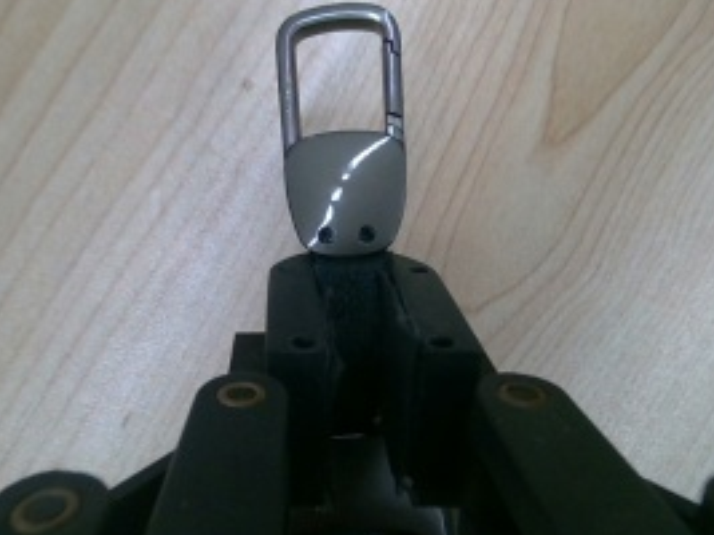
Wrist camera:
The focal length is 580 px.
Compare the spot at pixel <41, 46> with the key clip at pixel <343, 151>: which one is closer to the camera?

The key clip at pixel <343, 151>

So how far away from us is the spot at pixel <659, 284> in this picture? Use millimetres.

Roughly 136 mm

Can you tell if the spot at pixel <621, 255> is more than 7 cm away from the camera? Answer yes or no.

Yes

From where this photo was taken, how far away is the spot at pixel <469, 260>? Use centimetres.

Roughly 13.2 cm

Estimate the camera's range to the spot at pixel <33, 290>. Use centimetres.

Roughly 12.4 cm

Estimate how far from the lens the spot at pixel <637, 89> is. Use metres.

Roughly 0.136 m

